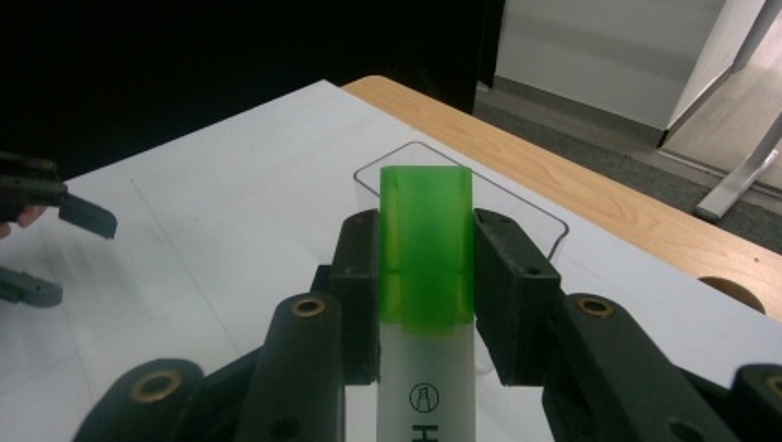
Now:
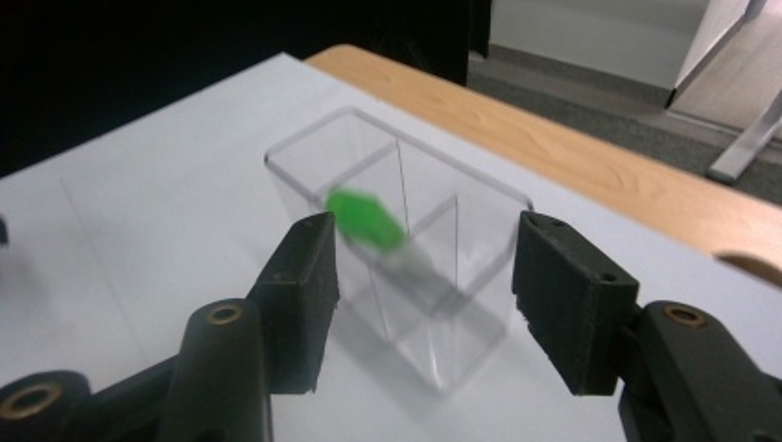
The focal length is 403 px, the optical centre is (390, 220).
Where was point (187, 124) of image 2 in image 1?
[242, 138]
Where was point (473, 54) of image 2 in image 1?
[479, 84]
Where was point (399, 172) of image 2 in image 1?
hidden
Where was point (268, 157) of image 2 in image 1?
[356, 173]
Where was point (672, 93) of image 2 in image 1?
[664, 133]
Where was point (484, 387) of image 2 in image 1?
hidden
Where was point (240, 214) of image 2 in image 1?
[299, 221]
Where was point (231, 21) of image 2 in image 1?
[262, 41]
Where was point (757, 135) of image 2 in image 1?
[740, 178]
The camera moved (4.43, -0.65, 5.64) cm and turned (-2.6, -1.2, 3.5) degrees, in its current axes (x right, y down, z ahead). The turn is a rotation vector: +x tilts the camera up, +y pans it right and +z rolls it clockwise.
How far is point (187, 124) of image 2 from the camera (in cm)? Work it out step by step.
Same point in image 1: (242, 138)
Lens distortion: small
With the camera's turn undone = (242, 138) rotated by (2.6, 1.2, -3.5) degrees = (245, 128)
Disparity in x = 245 − 187 = 58 px
Pixels from centre = 245 − 390 = -145 px
Depth = (focal length × move right − pixels from centre × move ahead) / disparity = (403 × 4.43 − (-145) × 5.64) / 58 = (1785.29 − (-817.8)) / 58 = 2603.09 / 58 = 44.9 cm
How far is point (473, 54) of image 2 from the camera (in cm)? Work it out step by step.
Same point in image 1: (479, 84)
Lens distortion: small
With the camera's turn undone = (479, 84) rotated by (2.6, 1.2, -3.5) degrees = (480, 57)
Disparity in x = 480 − 473 = 7 px, too small to triangulate
Depth by eye ≈ 194.3 cm
